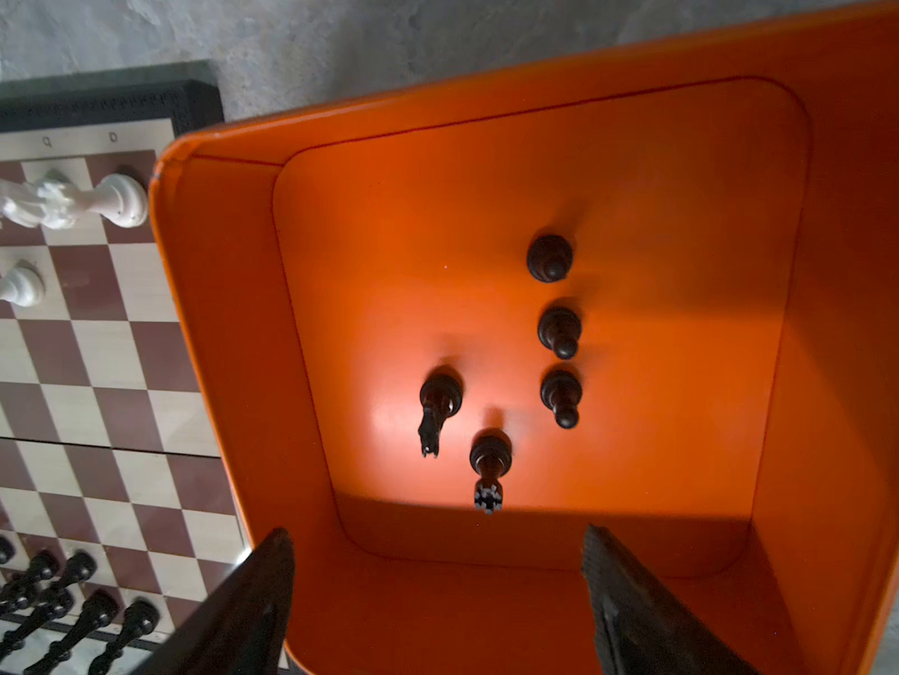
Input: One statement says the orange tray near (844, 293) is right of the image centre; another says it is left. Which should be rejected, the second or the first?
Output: the second
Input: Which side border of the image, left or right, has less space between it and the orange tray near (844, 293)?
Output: right
